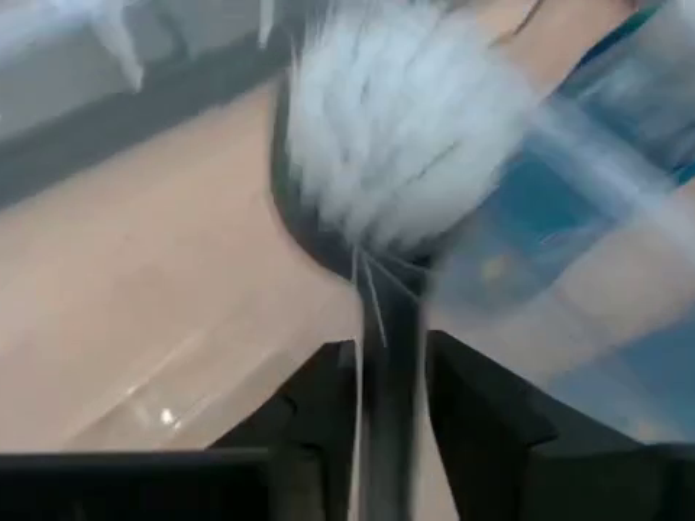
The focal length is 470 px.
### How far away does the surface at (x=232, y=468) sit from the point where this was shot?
About 3.5 cm

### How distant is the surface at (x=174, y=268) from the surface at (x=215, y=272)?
About 2.0 cm

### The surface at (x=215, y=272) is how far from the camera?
About 23.4 cm

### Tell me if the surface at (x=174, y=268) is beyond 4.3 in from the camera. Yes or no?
Yes

